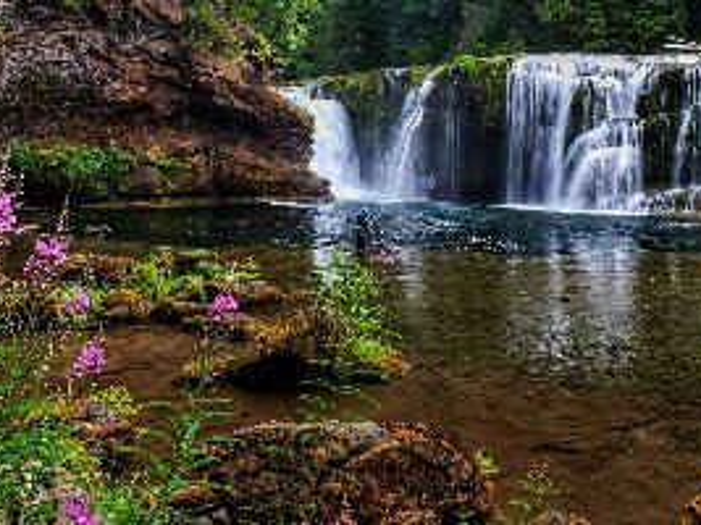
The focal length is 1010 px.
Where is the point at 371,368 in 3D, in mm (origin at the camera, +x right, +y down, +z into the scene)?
(189, 919, 8809)

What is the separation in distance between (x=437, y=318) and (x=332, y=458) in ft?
22.2

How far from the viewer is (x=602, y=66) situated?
36.6 meters

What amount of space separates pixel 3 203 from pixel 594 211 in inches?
1234

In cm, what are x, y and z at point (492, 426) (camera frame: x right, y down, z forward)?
(105, 122, 744)

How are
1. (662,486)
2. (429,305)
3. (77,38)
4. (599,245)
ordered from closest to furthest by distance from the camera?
(662,486) → (429,305) → (599,245) → (77,38)

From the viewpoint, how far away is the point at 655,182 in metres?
34.2

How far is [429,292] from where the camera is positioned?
1394 cm

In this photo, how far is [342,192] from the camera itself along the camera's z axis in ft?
137

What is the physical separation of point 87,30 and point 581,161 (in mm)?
16610

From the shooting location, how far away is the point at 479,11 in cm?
6240

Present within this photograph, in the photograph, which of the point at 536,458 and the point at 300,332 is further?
the point at 300,332

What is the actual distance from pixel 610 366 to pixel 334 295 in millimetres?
2664

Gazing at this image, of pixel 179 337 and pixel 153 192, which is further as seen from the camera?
pixel 153 192

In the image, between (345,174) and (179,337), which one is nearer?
(179,337)

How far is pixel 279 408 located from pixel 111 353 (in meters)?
2.51

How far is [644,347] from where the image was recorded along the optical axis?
10.2m

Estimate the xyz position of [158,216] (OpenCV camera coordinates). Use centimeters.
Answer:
(-482, -117, 2666)

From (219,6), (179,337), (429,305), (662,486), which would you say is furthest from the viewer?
(219,6)

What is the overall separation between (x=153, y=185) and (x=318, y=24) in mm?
44098

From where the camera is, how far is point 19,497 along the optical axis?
3.31 meters

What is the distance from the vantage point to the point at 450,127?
131ft

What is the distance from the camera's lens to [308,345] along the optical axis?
869 cm
